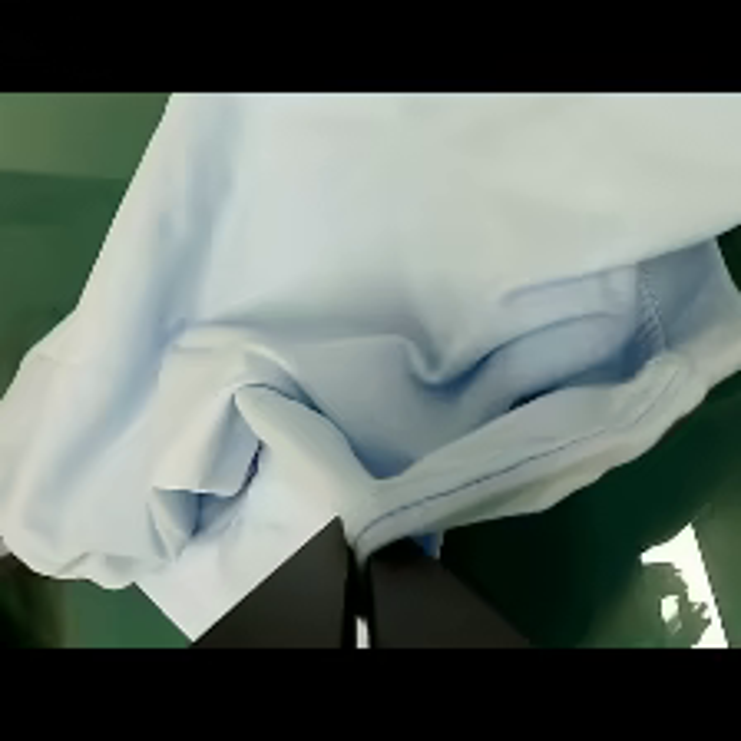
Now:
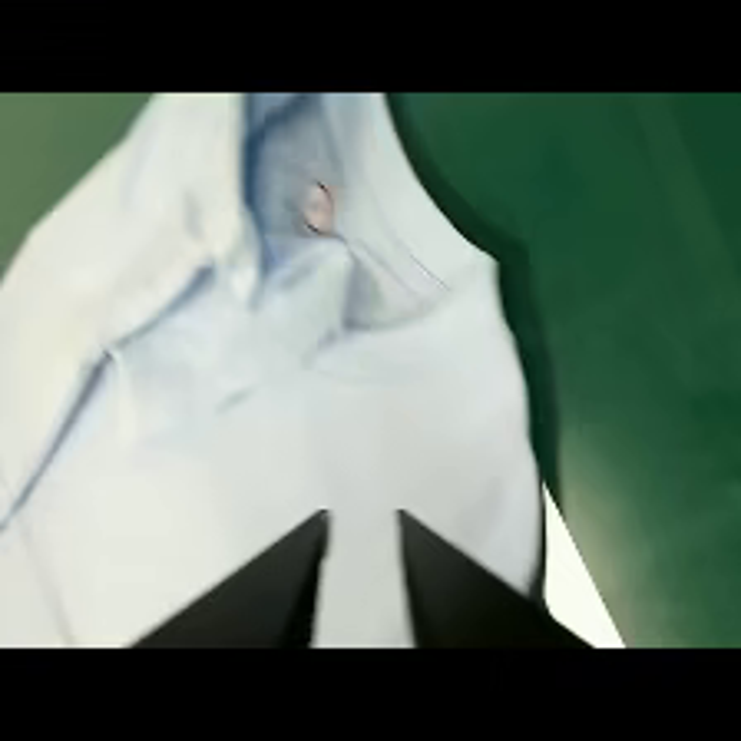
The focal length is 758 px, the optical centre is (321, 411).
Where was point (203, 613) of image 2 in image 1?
on the gripper
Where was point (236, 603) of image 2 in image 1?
on the gripper
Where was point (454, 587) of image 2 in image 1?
on the gripper
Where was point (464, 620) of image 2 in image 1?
on the gripper
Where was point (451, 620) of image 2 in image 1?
on the gripper
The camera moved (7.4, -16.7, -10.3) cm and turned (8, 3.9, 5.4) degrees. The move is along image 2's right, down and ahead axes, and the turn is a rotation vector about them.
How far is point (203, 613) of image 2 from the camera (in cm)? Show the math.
Same point in image 1: it moves with the camera, so can't triangulate
Estimated depth ≈ 11.5 cm
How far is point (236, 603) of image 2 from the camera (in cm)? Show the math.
Same point in image 1: it moves with the camera, so can't triangulate
Estimated depth ≈ 11.9 cm
